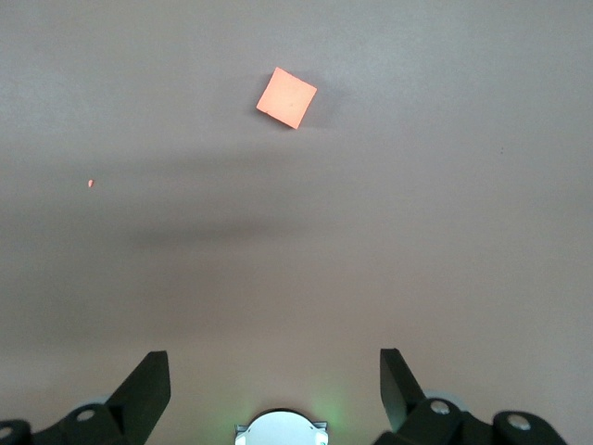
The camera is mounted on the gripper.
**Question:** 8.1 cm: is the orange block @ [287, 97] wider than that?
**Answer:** no

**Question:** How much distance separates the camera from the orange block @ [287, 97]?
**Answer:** around 478 mm

